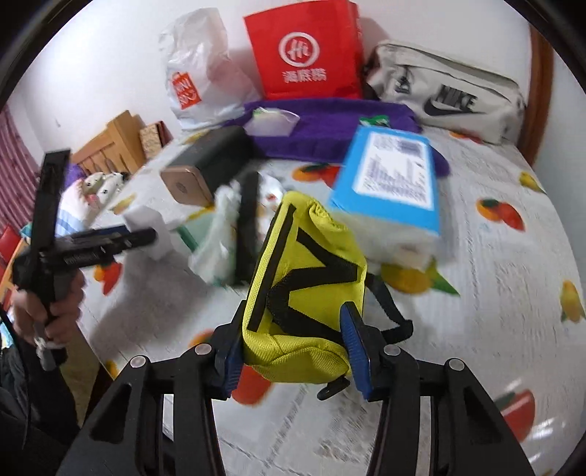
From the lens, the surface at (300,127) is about 386 mm away.
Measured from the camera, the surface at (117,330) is 186 mm away.
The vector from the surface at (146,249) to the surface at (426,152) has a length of 321 mm.
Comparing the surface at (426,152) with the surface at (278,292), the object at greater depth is the surface at (426,152).
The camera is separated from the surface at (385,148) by 202 mm.
